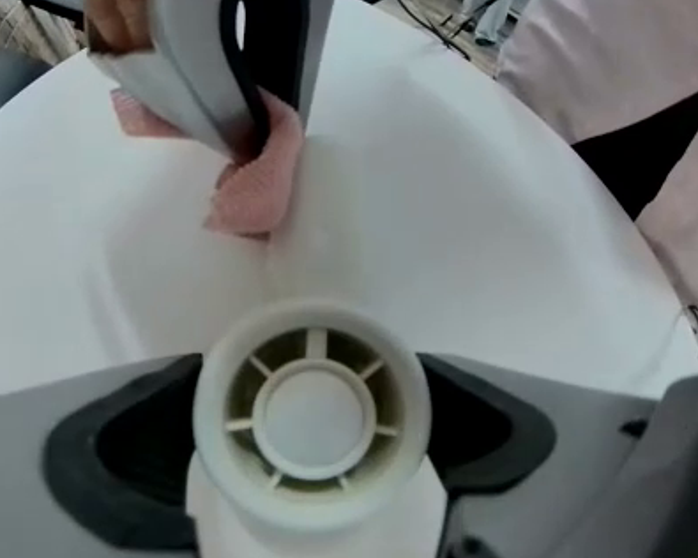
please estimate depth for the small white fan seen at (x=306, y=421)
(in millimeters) Depth: 80mm.
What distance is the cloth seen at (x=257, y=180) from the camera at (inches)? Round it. Maybe 3in.
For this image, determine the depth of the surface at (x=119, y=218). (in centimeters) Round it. I'd say 11cm.
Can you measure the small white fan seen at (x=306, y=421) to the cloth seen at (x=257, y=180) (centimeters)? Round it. I get 8cm.
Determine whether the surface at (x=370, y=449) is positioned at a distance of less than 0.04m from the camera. no
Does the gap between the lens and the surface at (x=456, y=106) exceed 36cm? no
